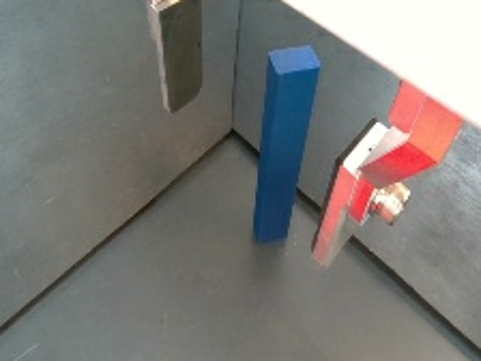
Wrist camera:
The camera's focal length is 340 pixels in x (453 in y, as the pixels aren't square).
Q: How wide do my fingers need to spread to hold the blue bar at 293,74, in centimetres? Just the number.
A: 3.3
